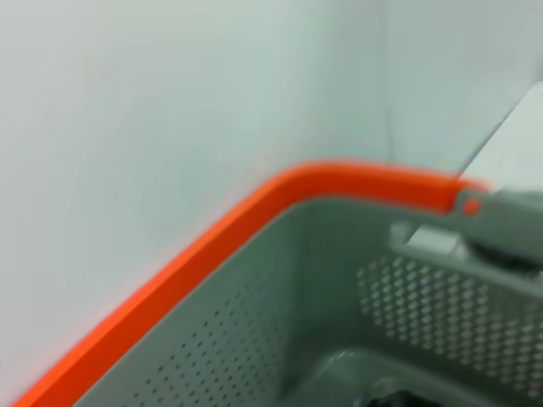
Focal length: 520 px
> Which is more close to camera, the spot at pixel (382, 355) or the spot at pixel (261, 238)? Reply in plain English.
From the camera's viewpoint, the closer of the spot at pixel (382, 355) and the spot at pixel (261, 238) is the spot at pixel (261, 238).
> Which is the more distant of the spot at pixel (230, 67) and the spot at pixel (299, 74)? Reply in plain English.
Given the spot at pixel (230, 67) and the spot at pixel (299, 74), the farther one from the lens is the spot at pixel (299, 74).
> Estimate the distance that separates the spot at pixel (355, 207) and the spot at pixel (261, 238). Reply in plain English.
The distance from the spot at pixel (355, 207) to the spot at pixel (261, 238) is 6.9 centimeters.
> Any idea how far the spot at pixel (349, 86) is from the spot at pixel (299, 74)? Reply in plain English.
The distance of the spot at pixel (349, 86) from the spot at pixel (299, 74) is about 6.4 centimeters.
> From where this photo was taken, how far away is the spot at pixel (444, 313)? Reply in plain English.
The depth of the spot at pixel (444, 313) is 37.1 centimeters.
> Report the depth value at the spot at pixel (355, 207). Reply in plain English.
The spot at pixel (355, 207) lies at roughly 35.9 centimeters from the camera.
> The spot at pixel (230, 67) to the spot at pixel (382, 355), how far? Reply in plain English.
The spot at pixel (230, 67) and the spot at pixel (382, 355) are 26.2 centimeters apart.
